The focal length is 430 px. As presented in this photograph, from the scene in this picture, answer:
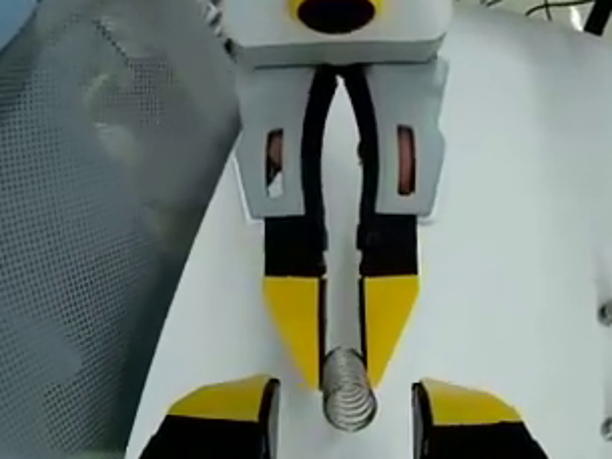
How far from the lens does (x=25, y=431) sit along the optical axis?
7.47 inches

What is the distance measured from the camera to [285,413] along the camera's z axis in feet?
0.756

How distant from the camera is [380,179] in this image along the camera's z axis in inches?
6.24

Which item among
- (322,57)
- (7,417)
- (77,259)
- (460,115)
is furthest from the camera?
(460,115)

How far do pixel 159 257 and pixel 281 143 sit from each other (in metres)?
0.184

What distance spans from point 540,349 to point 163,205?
28.3 cm

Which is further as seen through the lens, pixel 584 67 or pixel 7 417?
pixel 584 67

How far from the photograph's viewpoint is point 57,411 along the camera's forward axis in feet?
0.701

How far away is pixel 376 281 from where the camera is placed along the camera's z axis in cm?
16.2

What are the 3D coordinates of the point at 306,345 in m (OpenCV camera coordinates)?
(0.000, 0.044, 0.157)

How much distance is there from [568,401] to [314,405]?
163mm

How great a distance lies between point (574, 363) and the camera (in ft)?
0.763

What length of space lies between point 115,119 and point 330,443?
0.247 meters

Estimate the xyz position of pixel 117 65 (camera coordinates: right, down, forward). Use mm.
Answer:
(-132, -111, 258)

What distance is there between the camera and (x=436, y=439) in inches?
3.02

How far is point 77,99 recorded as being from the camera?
0.235 meters

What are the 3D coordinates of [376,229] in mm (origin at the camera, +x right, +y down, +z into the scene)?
(27, 0, 162)

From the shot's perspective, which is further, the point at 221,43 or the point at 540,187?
the point at 221,43

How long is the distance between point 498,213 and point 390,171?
0.587 ft

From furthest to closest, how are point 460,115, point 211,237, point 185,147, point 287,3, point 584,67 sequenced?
point 584,67 → point 460,115 → point 185,147 → point 211,237 → point 287,3

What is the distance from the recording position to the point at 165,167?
304 millimetres

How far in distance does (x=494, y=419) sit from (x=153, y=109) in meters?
0.291

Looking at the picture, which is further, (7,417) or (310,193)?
(7,417)
